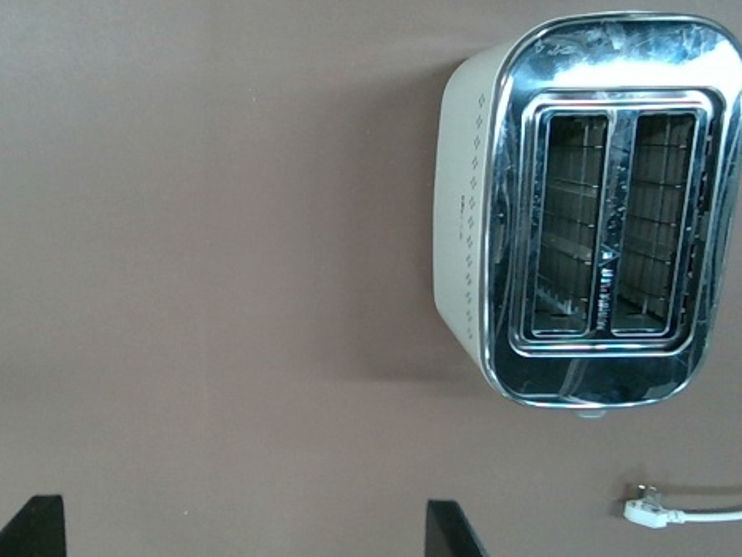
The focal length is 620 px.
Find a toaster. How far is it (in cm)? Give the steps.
Pixel: (592, 132)
Endpoints: (570, 406), (600, 15)
Span in the image = √((600 − 570)² + (406 − 15)²) = 392 px
Real span ≈ 24.4 cm
Distance = focal length × real span / span in the image = 620 × 24.4 / 392 = 38.6 cm
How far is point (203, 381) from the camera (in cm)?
60.3
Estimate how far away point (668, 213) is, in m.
0.395
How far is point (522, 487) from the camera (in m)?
0.626
